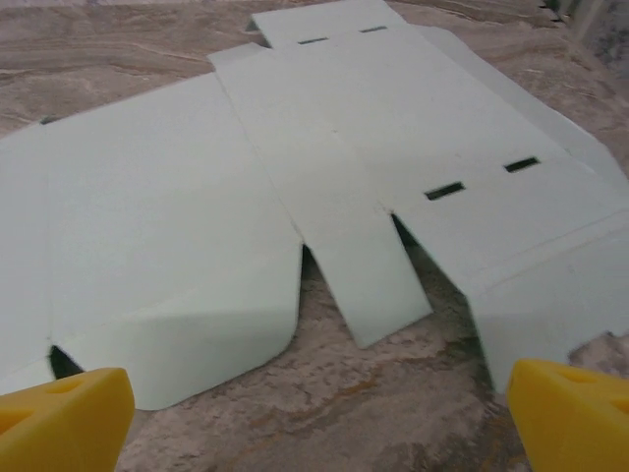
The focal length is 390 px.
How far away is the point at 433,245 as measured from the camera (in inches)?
6.12

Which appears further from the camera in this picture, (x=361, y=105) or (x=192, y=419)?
(x=361, y=105)

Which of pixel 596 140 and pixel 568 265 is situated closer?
pixel 568 265

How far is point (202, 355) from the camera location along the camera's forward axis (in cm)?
15.0

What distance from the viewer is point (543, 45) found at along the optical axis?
302mm

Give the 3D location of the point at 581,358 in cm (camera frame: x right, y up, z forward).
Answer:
(10.7, -4.9, 15.3)

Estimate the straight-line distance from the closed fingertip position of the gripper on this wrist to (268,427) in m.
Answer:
0.059

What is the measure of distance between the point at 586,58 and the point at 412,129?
19.9cm

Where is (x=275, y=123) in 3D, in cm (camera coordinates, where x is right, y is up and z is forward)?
(-2.1, 6.0, 20.3)

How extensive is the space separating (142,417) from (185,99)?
0.553 feet

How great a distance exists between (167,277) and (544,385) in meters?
0.132

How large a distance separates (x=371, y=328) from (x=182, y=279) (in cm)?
7.9

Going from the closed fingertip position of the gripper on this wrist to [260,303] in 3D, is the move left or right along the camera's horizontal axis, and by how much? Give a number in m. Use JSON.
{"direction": "left", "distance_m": 0.023}

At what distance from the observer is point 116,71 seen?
0.920 ft

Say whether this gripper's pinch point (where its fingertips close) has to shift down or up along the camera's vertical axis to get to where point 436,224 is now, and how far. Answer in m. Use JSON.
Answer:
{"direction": "up", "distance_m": 0.040}

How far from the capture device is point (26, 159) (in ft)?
0.669

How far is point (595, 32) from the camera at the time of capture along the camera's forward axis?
0.365 metres

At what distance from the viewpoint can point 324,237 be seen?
16.1 cm

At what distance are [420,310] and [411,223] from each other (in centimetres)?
3.7

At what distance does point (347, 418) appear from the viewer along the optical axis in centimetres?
14.0

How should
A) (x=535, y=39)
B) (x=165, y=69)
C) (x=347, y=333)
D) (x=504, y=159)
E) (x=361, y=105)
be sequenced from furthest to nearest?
(x=535, y=39) > (x=165, y=69) > (x=361, y=105) > (x=504, y=159) > (x=347, y=333)

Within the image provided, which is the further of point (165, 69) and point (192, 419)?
point (165, 69)

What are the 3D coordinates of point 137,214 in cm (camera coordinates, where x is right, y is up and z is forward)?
(-8.2, 1.0, 17.5)

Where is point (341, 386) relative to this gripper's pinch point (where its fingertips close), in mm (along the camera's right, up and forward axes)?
(9, -22, 53)

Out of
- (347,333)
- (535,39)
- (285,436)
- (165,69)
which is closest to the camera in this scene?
(285,436)

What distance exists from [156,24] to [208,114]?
0.176 metres

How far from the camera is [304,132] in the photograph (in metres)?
0.198
